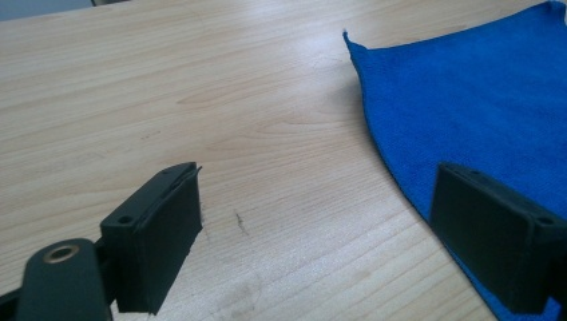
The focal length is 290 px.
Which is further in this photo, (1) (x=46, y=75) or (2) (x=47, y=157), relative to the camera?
(1) (x=46, y=75)

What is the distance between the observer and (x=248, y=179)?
199mm

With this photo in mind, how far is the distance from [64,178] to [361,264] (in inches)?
7.85

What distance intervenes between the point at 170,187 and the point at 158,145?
5.78 inches

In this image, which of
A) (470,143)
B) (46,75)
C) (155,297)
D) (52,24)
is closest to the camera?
(155,297)

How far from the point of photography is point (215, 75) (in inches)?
10.18

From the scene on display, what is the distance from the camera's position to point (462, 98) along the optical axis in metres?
0.255

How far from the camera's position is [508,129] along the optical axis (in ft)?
0.774

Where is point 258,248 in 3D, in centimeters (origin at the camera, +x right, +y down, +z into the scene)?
(-1.5, 5.2, 17.2)

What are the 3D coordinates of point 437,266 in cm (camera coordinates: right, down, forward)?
(9.1, 6.3, 17.1)

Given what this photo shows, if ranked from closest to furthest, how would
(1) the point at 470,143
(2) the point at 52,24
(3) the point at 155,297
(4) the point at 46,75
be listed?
(3) the point at 155,297 → (1) the point at 470,143 → (4) the point at 46,75 → (2) the point at 52,24

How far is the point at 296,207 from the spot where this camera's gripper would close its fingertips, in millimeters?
79

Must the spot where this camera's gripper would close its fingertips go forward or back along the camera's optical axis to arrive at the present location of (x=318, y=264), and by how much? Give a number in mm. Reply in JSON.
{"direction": "forward", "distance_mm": 55}

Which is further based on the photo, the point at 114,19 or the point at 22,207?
the point at 114,19

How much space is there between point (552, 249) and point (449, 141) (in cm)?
18.3

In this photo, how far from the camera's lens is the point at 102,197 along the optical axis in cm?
18.6

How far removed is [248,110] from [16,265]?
0.173 m

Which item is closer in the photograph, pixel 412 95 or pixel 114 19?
pixel 412 95

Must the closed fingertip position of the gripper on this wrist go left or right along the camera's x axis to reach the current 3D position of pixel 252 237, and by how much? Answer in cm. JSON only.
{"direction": "left", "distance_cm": 2.9}

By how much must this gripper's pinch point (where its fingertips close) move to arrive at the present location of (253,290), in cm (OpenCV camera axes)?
(-2.6, 6.4, 4.5)

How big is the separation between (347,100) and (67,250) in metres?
0.223

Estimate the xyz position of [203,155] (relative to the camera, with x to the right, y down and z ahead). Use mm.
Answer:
(-57, -3, 208)

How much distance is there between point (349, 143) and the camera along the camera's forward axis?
0.221 metres

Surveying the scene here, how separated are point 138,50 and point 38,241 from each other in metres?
0.186

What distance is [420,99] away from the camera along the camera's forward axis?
25.2 cm

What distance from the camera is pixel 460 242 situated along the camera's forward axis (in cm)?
8.5

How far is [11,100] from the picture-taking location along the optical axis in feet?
0.750
